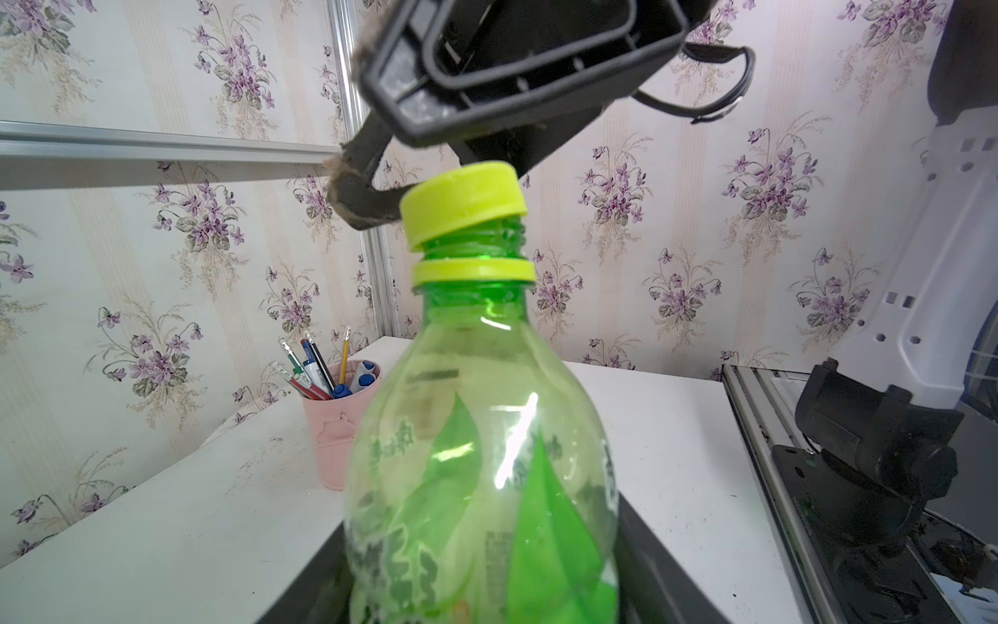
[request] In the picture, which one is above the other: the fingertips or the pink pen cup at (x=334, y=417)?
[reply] The pink pen cup at (x=334, y=417).
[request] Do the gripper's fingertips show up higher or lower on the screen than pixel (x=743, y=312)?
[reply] Lower.
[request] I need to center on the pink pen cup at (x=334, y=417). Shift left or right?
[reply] Left.
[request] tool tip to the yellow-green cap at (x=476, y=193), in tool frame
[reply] Left by 0.4 cm, up by 7.5 cm and forward by 1.3 cm.
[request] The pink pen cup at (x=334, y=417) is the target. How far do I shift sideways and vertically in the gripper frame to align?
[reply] Left by 17.2 cm and down by 18.3 cm.
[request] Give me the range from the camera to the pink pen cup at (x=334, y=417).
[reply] Roughly 38.0 cm.
